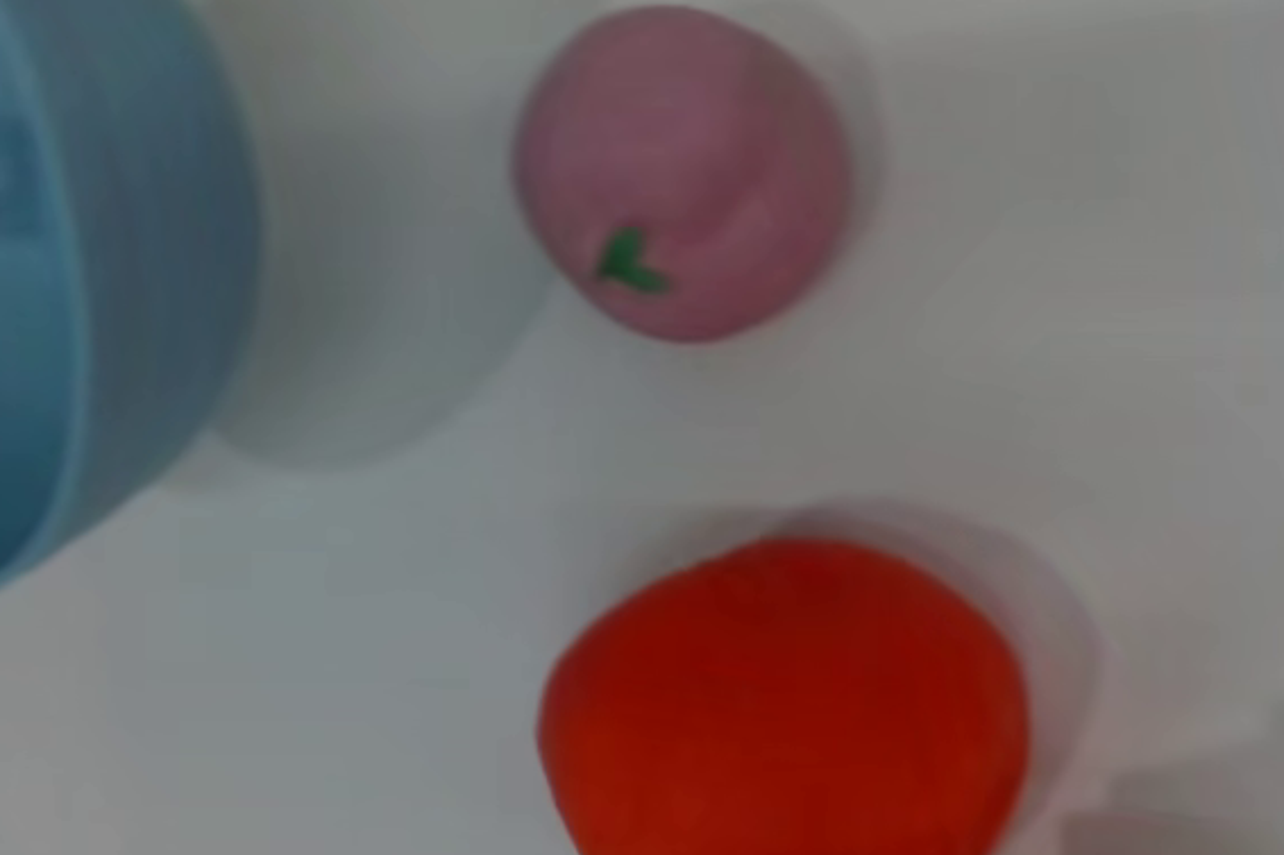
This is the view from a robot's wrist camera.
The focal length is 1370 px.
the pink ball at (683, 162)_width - 6.3 centimeters
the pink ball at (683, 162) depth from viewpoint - 24.1 centimeters
